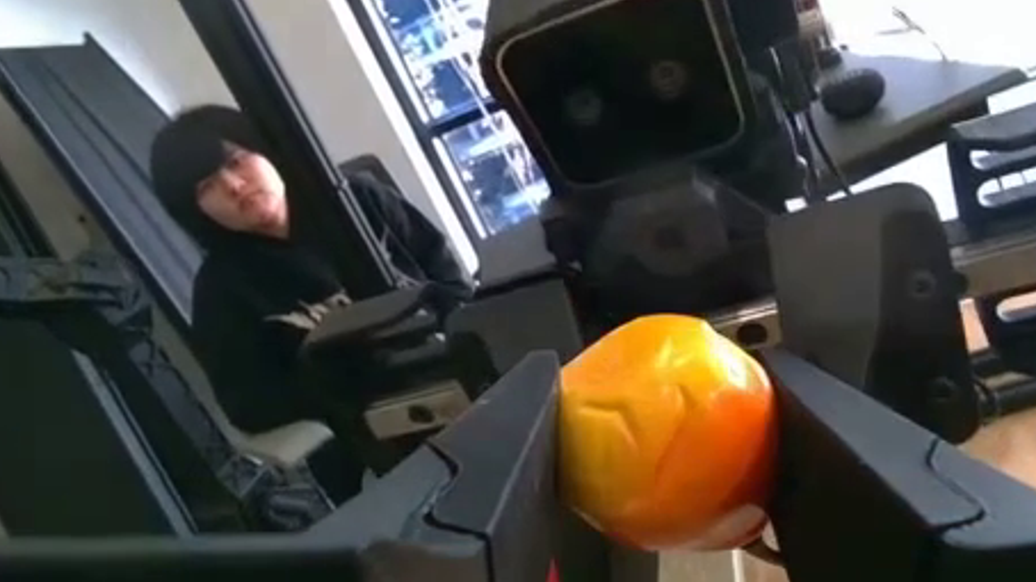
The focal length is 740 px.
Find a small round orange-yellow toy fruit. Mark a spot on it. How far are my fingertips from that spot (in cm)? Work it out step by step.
Where the fingertips would meet: at (668, 374), depth ~ 10.9 cm
Small round orange-yellow toy fruit: at (665, 411), depth ~ 8.7 cm
Forward = object depth - fingertip depth = 8.7 - 10.9 = -2.2 cm
Right of the fingertips ~ -0.2 cm
Down from the fingertips ~ 0.1 cm
Straight-line distance = sqrt(forward**2 + right**2 + down**2) = sqrt((-2.2)**2 + (-0.2)**2 + 0.1**2) = 2.2 cm
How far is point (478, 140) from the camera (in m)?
3.626
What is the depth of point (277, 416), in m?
1.344
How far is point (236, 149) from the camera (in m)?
1.195
